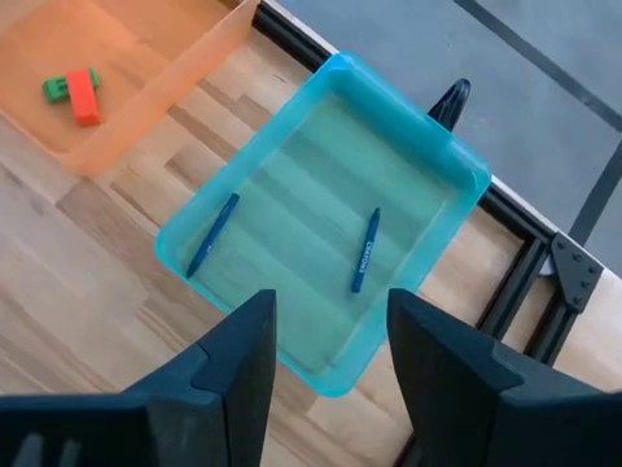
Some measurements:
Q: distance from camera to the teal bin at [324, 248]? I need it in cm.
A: 40.8 centimetres
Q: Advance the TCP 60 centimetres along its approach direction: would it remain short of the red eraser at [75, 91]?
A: no
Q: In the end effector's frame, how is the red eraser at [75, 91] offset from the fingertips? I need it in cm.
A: 21.8 centimetres to the left; 4.4 centimetres up; 31.0 centimetres forward
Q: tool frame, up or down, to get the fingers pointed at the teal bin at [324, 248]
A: down
